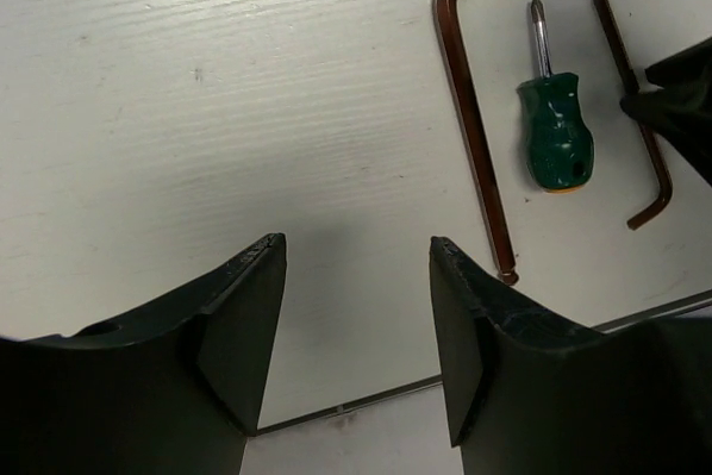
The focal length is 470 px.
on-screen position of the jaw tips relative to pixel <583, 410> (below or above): above
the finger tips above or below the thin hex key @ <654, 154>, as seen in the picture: below
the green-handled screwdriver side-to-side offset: right by 9.7 cm
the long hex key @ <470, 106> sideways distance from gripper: right by 5.5 cm
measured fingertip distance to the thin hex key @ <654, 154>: 22.1 cm
